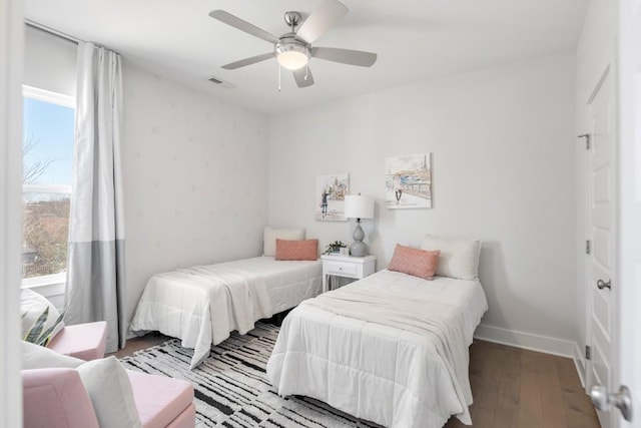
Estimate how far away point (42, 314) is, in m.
1.871
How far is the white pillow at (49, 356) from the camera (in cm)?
115.3
